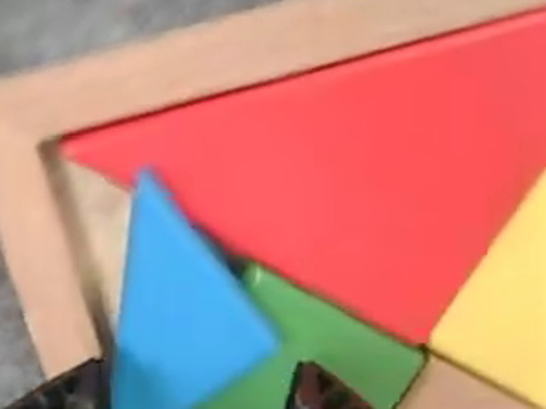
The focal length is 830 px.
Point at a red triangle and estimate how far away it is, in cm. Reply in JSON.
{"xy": [367, 176], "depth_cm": 13.5}
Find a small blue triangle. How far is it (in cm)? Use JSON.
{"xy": [191, 332], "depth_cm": 13.2}
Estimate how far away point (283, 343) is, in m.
0.14
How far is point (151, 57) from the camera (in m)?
0.12
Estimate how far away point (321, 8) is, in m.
0.12
